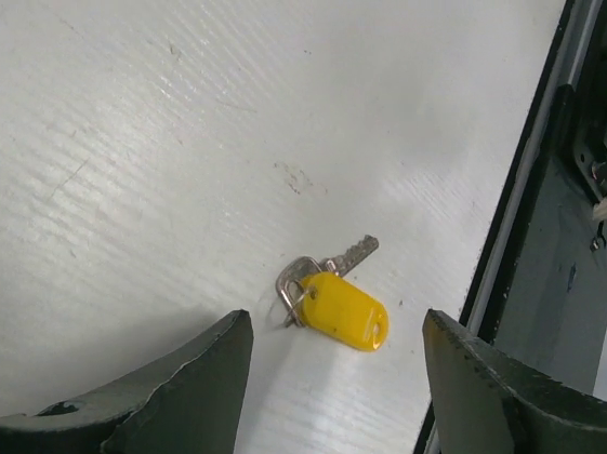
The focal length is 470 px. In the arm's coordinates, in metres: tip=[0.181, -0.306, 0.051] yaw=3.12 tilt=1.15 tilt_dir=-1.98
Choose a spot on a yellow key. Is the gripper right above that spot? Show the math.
Yellow key: pixel (345, 312)
Going straight down, the gripper lands at: (283, 322)
Offset right in the picture ~ 0.025 m
Offset up in the picture ~ 0.004 m
Picture right, in the arm's axes = (cos(yaw), sin(yaw)) = (cos(3.12), sin(3.12)) = (-1.000, 0.022)
Picture up, in the arm's axes = (-sin(yaw), cos(yaw)) = (-0.022, -1.000)
Move = offset right * picture right + offset up * picture up = 0.025 * (-1.000, 0.022) + 0.004 * (-0.022, -1.000) = (-0.025, -0.003) m
New position = tip + move = (0.181, -0.306) + (-0.025, -0.003) = (0.156, -0.309) m
Length of the move = sqrt((-0.025)**2 + (-0.003)**2) = 0.025 m
Lined up (within 0.02 m)? 0.025 >= 0.02, so no
